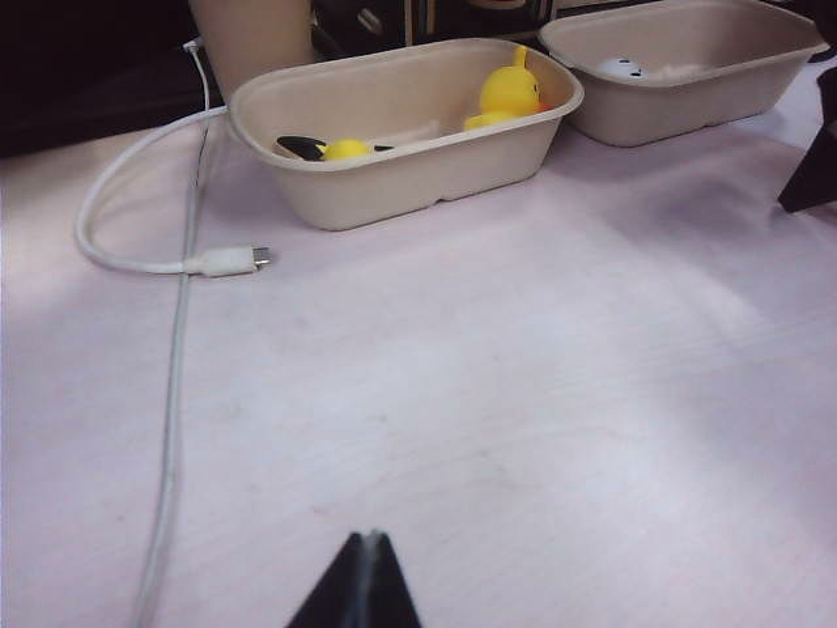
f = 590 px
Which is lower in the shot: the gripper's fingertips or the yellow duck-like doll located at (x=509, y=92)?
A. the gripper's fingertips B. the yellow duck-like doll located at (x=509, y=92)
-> A
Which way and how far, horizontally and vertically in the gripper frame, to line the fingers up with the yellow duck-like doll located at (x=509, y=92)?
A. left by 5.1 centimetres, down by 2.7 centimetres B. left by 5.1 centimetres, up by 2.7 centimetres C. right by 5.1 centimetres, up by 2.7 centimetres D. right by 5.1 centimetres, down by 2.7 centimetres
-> C
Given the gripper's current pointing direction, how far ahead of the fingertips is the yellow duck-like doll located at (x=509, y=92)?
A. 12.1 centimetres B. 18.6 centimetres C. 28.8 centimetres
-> C
